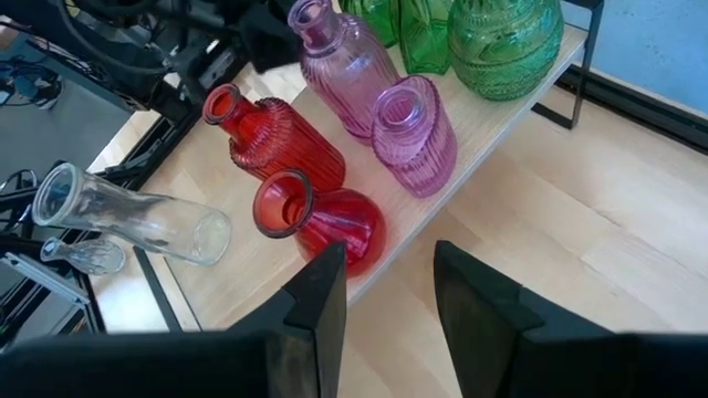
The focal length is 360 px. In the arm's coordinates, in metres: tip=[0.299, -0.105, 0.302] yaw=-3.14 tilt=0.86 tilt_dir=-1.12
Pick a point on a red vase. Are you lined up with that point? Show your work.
Red vase: pixel (277, 144)
Spot straight below the gripper: (496, 319)
Error right in the image ~ -0.104 m
Error up in the image ~ 0.102 m
Image right, in the arm's axes = (cos(yaw), sin(yaw)) = (cos(-3.14), sin(-3.14)) = (-1.000, -0.002)
Image up, in the arm's axes = (-sin(yaw), cos(yaw)) = (0.002, -1.000)
Move = error right * image right + error up * image up = -0.104 * (-1.000, -0.002) + 0.102 * (0.002, -1.000) = (0.104, -0.102) m
New position = tip + move = (0.299, -0.105) + (0.104, -0.102) = (0.403, -0.207) m
Length of the move = sqrt(0.104**2 + (-0.102)**2) = 0.146 m
Lined up (within 0.02 m)? 0.146 >= 0.02, so no
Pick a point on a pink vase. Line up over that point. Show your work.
Pink vase: pixel (414, 139)
Spot straight below the gripper: (496, 319)
Error right in the image ~ -0.014 m
Error up in the image ~ 0.095 m
Image right, in the arm's axes = (cos(yaw), sin(yaw)) = (cos(-3.14), sin(-3.14)) = (-1.000, -0.002)
Image up, in the arm's axes = (-sin(yaw), cos(yaw)) = (0.002, -1.000)
Move = error right * image right + error up * image up = -0.014 * (-1.000, -0.002) + 0.095 * (0.002, -1.000) = (0.014, -0.095) m
New position = tip + move = (0.299, -0.105) + (0.014, -0.095) = (0.313, -0.200) m
Length of the move = sqrt(0.014**2 + (-0.095)**2) = 0.096 m
Lined up before moving (within 0.02 m)? 0.096 >= 0.02, so no
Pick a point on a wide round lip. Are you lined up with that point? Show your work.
Wide round lip: pixel (64, 167)
Spot straight below the gripper: (496, 319)
Error right in the image ~ -0.242 m
Error up in the image ~ 0.088 m
Image right, in the arm's axes = (cos(yaw), sin(yaw)) = (cos(-3.14), sin(-3.14)) = (-1.000, -0.002)
Image up, in the arm's axes = (-sin(yaw), cos(yaw)) = (0.002, -1.000)
Move = error right * image right + error up * image up = -0.242 * (-1.000, -0.002) + 0.088 * (0.002, -1.000) = (0.242, -0.088) m
New position = tip + move = (0.299, -0.105) + (0.242, -0.088) = (0.541, -0.193) m
Length of the move = sqrt(0.242**2 + (-0.088)**2) = 0.258 m
Lined up (within 0.02 m)? 0.258 >= 0.02, so no
